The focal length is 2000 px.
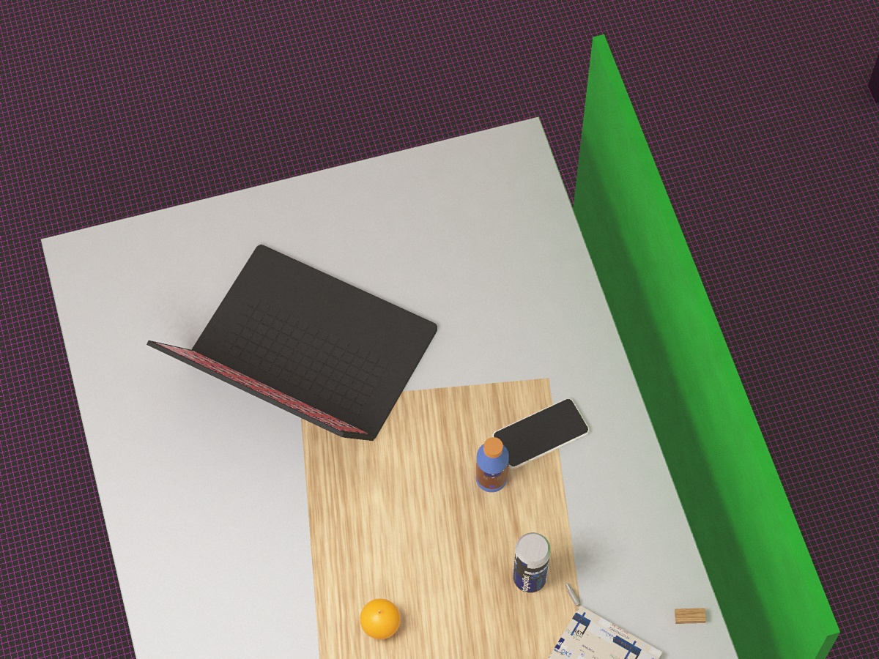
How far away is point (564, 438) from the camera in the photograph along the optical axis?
3.254 m

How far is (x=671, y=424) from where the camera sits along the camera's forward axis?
3547 mm

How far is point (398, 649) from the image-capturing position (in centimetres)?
310.2

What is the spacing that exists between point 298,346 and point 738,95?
149.9 centimetres

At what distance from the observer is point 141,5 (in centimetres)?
451.0

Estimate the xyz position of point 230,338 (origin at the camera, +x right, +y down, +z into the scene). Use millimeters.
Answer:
(-349, 15, 3332)

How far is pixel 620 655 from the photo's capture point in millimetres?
3084

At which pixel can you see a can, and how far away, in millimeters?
(531, 562), 3026 millimeters

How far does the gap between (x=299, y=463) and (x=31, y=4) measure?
1732 mm

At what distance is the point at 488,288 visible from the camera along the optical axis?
338.8 cm

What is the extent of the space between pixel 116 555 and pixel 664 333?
0.998 m

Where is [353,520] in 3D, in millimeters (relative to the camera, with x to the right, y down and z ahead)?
(-138, 305, 3199)

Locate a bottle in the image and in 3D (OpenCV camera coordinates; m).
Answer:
[492, 465], at (0.083, 0.213, 3.133)

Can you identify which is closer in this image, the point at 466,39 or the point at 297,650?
the point at 297,650

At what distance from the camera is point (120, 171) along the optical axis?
14.148 feet

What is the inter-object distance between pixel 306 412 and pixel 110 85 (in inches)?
61.65

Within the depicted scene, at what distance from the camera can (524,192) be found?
3474 millimetres

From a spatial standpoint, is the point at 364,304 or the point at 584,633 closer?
the point at 584,633

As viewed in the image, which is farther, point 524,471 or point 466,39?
point 466,39
